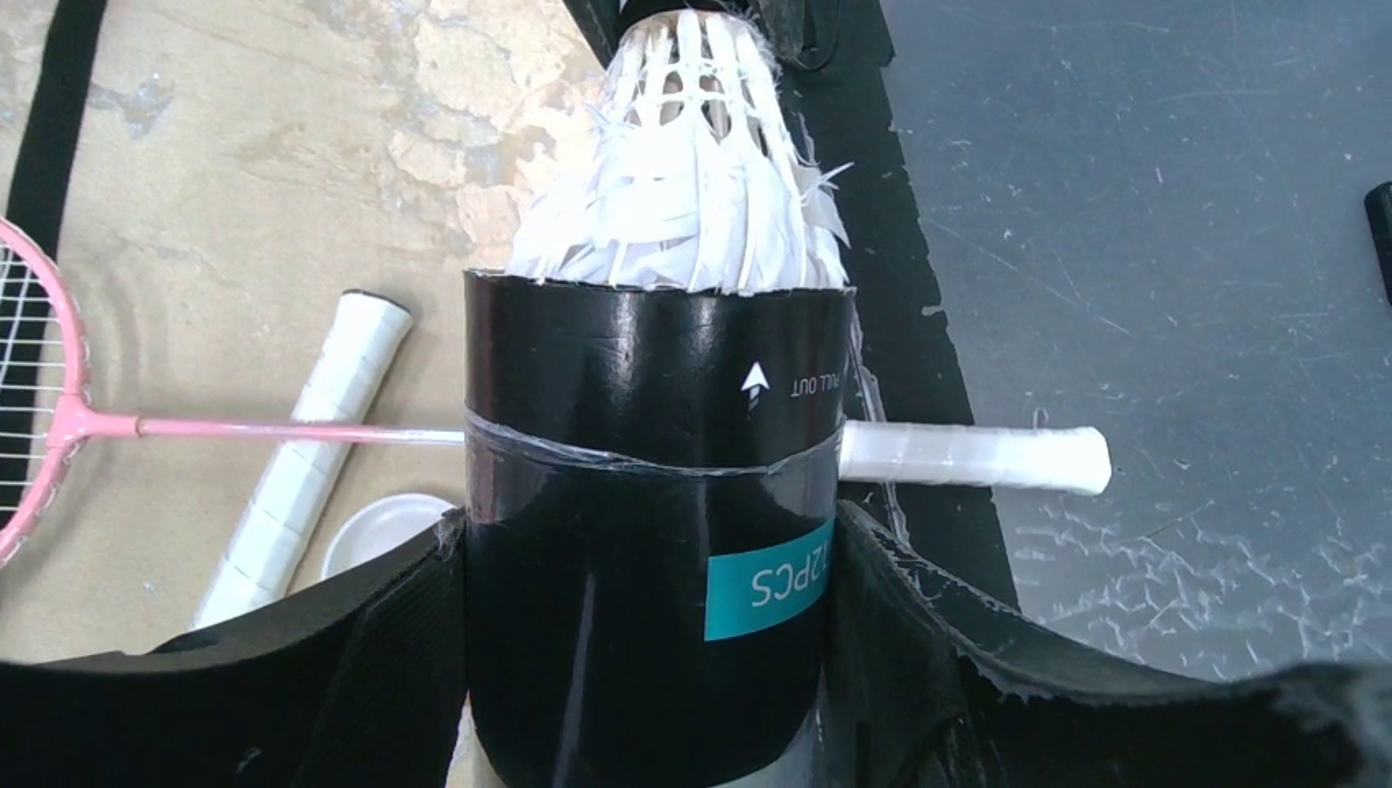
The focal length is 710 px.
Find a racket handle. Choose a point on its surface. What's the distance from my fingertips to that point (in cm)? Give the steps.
Where the fingertips would meet: at (669, 520), depth ≈ 14.8 cm
Racket handle: at (892, 452), depth ≈ 29.9 cm
Forward = object depth − fingertip depth = 29.9 − 14.8 = 15.1 cm
Right of the fingertips ≈ 8.6 cm
Down from the fingertips ≈ -0.3 cm
Total distance = √(forward² + right² + down²) = √(15.1² + 8.6² + (-0.3)²) = 17.4 cm
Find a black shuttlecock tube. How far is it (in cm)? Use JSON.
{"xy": [654, 394], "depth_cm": 9.2}
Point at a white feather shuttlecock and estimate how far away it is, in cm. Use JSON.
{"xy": [698, 209], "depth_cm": 10.2}
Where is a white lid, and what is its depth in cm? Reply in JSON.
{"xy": [393, 517], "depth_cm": 29.8}
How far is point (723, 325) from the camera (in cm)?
9.2
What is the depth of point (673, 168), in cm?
10.5
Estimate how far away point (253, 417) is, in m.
0.31
